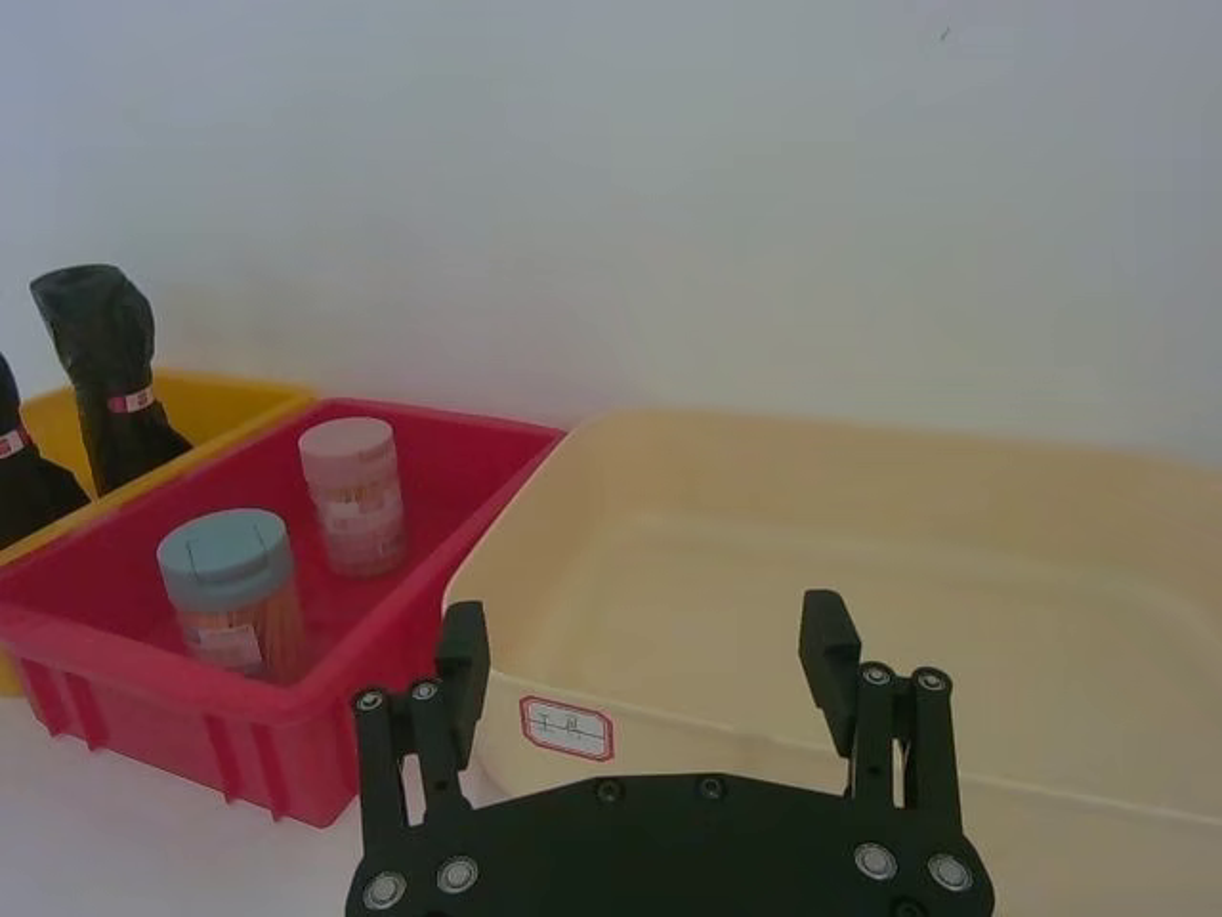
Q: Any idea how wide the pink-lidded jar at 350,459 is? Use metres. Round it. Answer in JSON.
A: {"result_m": 0.05}
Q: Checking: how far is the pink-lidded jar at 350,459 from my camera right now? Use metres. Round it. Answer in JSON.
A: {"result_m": 0.39}
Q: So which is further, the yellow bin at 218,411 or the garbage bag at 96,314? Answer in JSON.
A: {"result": "yellow bin"}
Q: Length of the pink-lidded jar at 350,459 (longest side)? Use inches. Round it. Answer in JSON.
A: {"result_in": 4}
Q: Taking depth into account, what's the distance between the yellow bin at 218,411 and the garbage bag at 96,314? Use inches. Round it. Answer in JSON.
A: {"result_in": 5}
